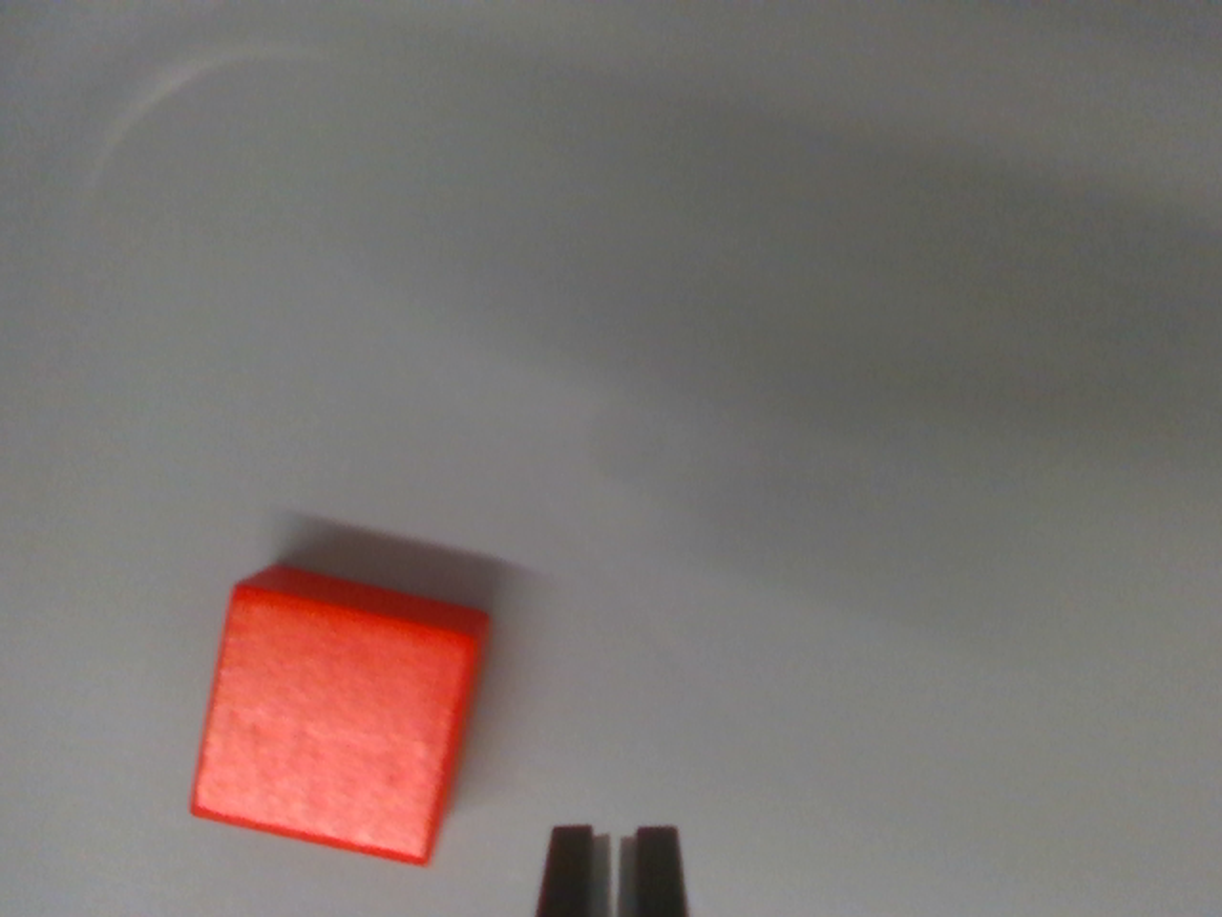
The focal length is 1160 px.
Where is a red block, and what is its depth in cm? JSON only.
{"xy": [346, 679], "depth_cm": 21.0}
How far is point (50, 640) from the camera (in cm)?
23.3
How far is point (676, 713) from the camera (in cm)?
23.0
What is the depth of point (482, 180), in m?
0.22
